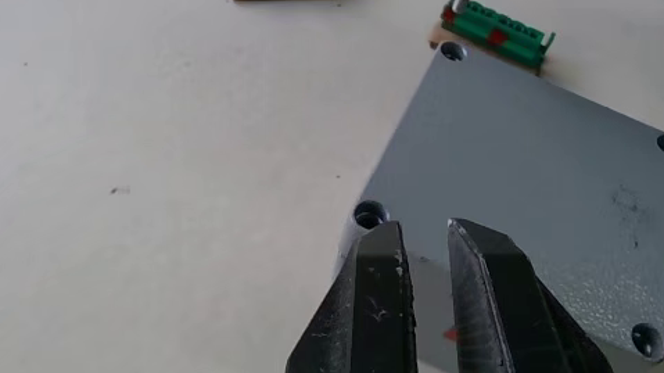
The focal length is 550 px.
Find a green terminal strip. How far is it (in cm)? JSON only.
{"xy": [517, 42], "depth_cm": 23.5}
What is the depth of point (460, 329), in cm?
8.3
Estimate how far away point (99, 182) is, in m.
0.179
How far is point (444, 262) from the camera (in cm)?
12.1
